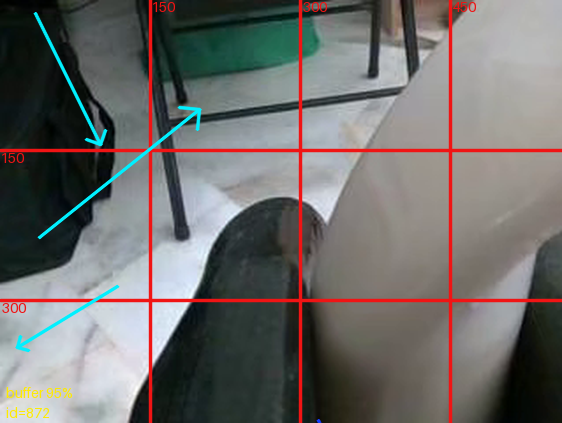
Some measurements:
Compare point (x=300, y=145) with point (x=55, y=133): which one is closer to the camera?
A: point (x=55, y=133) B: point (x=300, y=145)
A
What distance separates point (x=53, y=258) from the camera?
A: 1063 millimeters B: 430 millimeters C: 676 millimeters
A
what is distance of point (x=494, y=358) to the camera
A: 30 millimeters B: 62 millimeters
B
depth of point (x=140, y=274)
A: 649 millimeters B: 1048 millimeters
B
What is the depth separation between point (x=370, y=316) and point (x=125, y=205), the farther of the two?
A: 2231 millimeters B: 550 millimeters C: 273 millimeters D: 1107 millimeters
D
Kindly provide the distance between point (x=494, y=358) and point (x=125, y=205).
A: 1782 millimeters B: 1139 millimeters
B
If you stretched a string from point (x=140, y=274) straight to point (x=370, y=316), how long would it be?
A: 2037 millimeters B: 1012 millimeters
B
